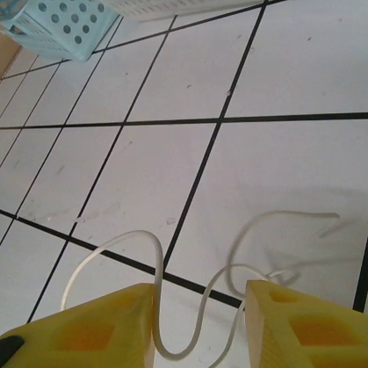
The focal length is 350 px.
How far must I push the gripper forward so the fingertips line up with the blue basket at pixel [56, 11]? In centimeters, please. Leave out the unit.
32.3

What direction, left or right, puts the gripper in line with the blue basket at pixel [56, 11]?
left

